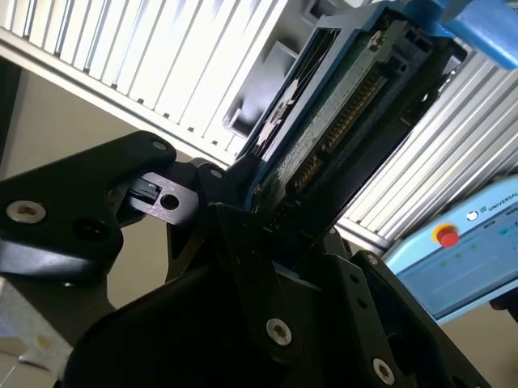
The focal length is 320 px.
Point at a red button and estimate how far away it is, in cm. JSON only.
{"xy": [448, 236], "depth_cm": 49.5}
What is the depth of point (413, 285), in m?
0.57
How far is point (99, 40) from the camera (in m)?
0.42
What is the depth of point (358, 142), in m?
0.09
